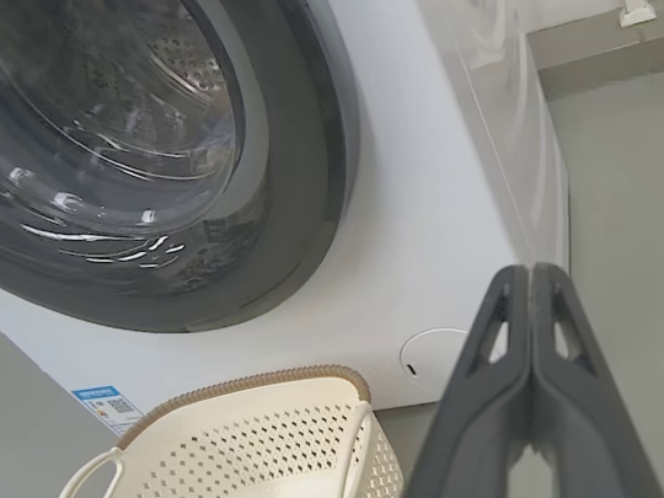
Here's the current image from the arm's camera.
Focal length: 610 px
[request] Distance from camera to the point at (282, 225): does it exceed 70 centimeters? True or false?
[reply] False
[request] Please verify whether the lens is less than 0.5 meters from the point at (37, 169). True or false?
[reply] False
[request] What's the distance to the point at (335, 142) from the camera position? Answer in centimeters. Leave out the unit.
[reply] 43.2
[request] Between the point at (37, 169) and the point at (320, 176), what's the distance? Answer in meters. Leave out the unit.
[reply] 0.292
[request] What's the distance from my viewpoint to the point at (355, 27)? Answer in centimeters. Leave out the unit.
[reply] 40.4
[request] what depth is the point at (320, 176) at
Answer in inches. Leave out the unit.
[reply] 17.9
